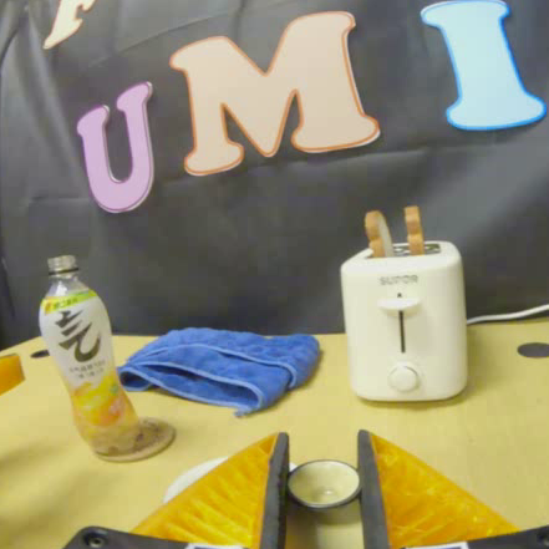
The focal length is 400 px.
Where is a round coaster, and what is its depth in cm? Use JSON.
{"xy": [158, 432], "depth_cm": 37.4}
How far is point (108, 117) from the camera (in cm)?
78.1
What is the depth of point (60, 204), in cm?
83.6
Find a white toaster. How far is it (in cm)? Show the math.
Location: (407, 286)
Edges: (345, 327), (465, 318)
Apparent span = sqrt((465 - 345)^2 + (327 - 318)^2) = 120 px
Physical span ≈ 12.8 cm
Depth = focal length * physical span / apparent span = 400 * 12.8 / 120 = 42.7 cm
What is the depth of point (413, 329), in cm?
40.3
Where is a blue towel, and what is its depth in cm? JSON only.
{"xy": [219, 367], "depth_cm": 48.2}
